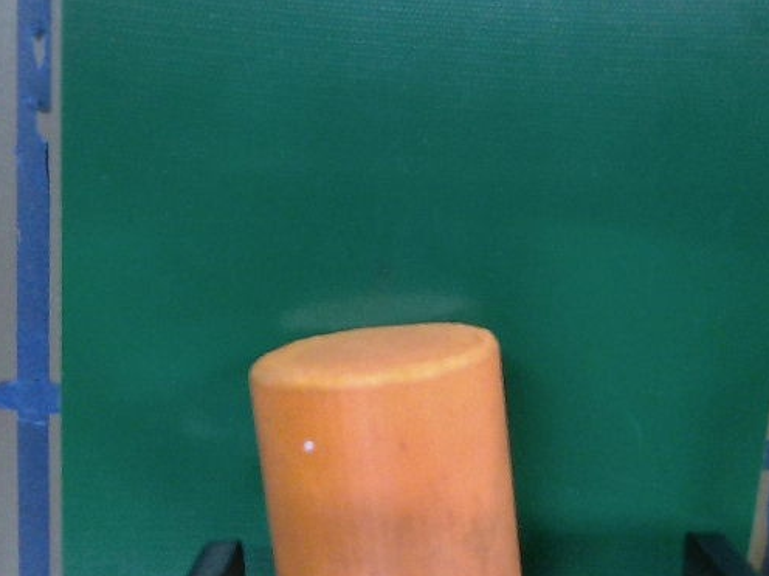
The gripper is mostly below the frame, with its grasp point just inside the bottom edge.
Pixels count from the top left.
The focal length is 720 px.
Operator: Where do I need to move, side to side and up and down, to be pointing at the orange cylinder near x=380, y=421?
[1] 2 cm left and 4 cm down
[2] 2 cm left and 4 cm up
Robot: [2] 2 cm left and 4 cm up
